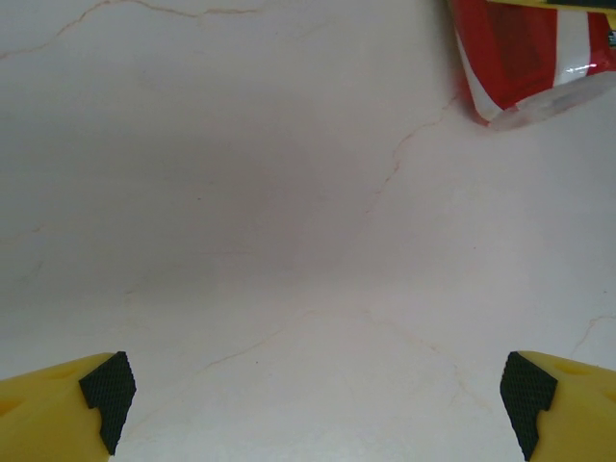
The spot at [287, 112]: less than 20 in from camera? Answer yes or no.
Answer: yes
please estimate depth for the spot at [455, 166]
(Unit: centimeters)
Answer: 21.8 cm
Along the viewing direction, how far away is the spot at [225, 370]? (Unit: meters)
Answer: 0.164 m
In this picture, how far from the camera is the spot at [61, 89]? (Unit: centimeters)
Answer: 15.7 cm
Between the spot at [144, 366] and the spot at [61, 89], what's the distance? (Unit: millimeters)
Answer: 120 mm
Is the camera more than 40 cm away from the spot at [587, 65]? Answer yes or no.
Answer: no
